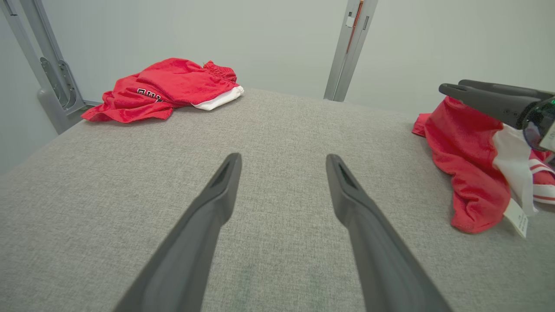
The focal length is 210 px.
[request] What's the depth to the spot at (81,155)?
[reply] 228 millimeters
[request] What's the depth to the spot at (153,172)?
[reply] 215 millimeters
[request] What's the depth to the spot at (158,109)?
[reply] 294 millimeters
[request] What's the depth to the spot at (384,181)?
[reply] 236 millimeters
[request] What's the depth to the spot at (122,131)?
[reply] 266 millimeters
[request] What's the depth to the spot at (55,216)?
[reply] 170 millimeters
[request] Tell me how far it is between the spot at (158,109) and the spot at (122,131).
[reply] 54 millimeters
